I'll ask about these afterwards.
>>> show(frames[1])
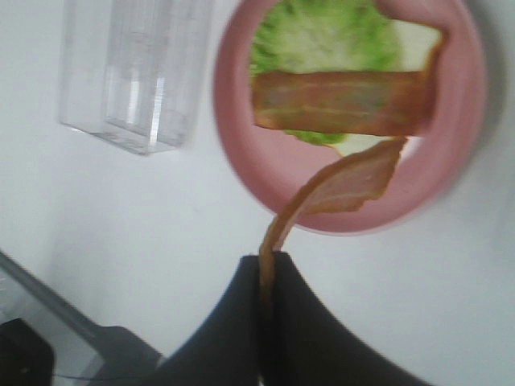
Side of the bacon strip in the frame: right.
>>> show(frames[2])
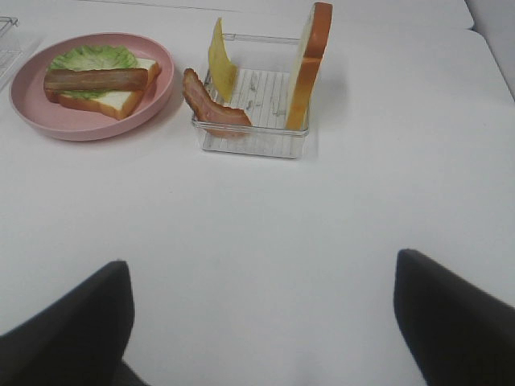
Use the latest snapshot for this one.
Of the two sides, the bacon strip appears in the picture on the left.
